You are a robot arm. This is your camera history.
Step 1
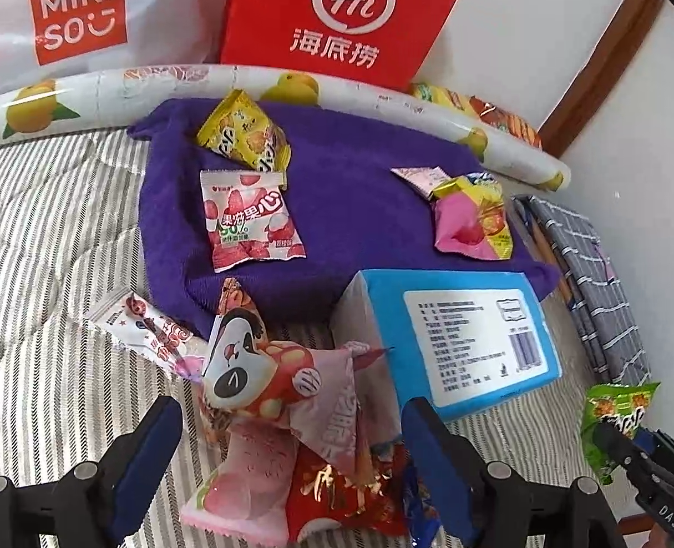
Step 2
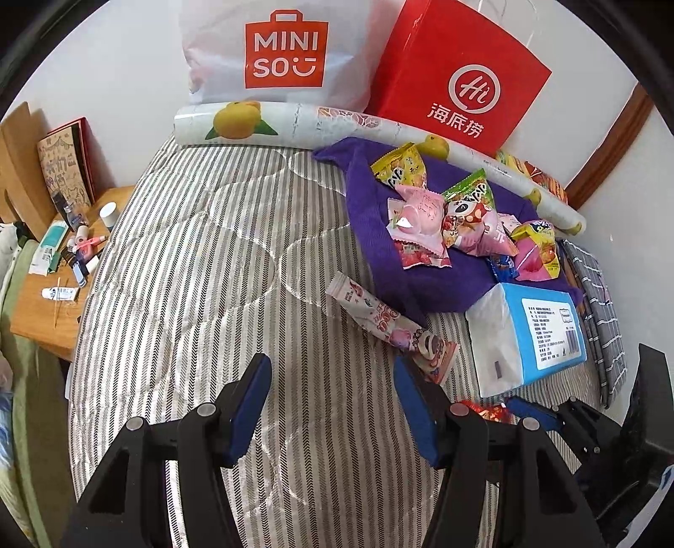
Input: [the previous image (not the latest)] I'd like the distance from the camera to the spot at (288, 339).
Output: 0.206 m.
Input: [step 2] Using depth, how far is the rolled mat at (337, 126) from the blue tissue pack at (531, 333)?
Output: 0.291 m.
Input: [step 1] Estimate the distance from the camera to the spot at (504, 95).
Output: 0.549 m.
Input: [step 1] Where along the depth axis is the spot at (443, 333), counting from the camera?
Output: 0.176 m.
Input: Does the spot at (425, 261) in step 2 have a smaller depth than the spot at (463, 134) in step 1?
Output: Yes.
